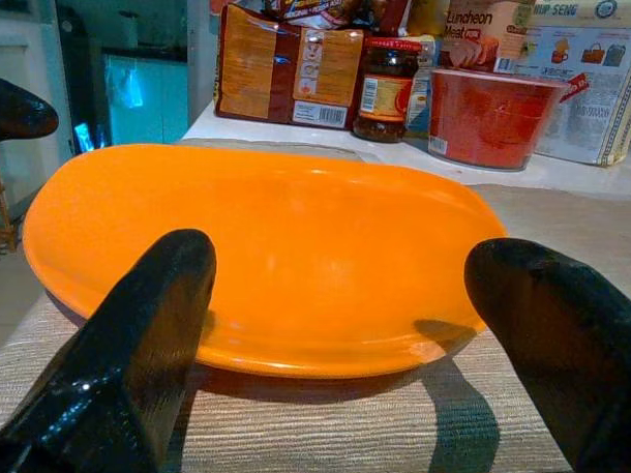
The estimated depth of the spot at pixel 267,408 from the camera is 11.5 cm.
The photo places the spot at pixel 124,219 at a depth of 19.8 cm.
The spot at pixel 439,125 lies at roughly 41.4 cm from the camera.
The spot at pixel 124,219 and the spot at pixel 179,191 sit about 4.7 cm from each other.
